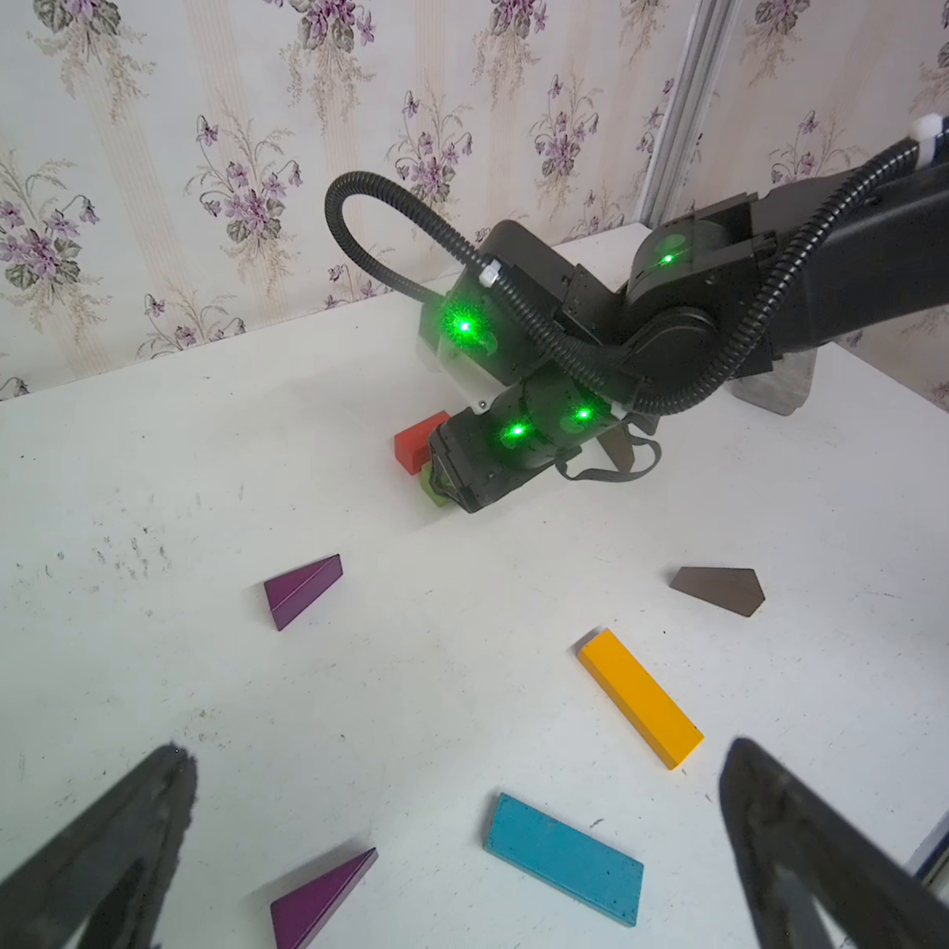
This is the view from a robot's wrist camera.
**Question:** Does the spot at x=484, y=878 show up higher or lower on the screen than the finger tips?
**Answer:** Lower

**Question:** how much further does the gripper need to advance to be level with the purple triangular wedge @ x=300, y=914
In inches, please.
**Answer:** 3.4in

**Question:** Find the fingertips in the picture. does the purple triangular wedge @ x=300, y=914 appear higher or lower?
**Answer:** Lower

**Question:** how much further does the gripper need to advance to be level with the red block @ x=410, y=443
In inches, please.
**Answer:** 15.3in

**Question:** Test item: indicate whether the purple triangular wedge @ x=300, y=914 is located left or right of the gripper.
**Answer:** Left

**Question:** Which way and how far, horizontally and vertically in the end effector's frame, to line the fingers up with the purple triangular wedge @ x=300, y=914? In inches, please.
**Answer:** Left by 3.2in, then down by 9.2in

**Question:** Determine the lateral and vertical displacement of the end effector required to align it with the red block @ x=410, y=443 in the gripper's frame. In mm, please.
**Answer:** Left by 43mm, then down by 117mm

